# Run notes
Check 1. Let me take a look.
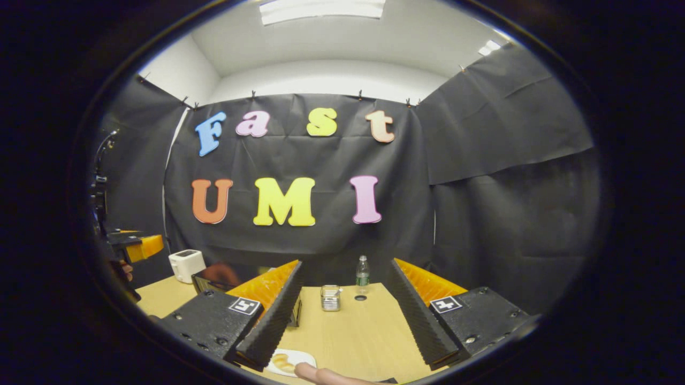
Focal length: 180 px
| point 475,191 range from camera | 66.6 cm |
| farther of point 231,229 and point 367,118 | point 367,118 |
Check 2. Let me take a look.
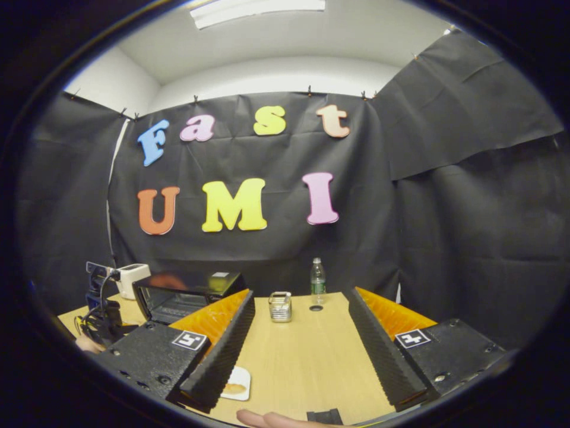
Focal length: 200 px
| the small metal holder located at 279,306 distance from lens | 62.7 cm |
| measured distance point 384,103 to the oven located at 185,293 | 151.0 cm |
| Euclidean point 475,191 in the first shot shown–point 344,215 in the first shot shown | 72.9 cm |
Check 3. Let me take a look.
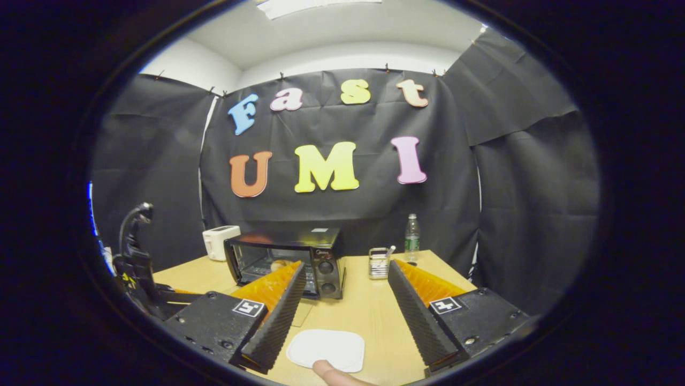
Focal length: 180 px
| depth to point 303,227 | 91.3 cm |
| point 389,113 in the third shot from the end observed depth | 111.0 cm |
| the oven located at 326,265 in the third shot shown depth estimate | 41.4 cm |
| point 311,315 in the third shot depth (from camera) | 34.8 cm |
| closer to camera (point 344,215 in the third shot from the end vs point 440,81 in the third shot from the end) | point 344,215 in the third shot from the end |
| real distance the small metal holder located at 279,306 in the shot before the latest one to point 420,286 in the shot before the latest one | 70.6 cm |
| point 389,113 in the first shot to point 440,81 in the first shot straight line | 146.3 cm |
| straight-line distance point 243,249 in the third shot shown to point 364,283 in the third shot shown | 44.1 cm |
